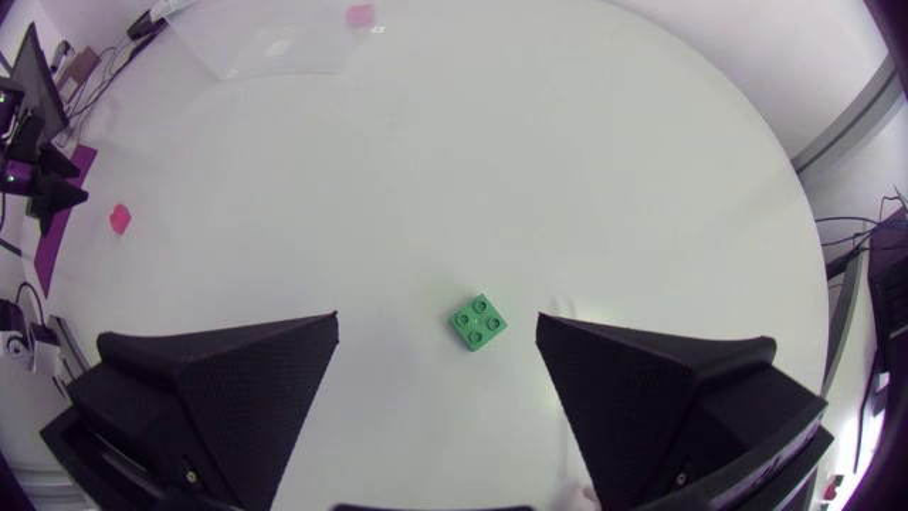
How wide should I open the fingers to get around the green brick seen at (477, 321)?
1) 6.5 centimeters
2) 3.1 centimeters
2
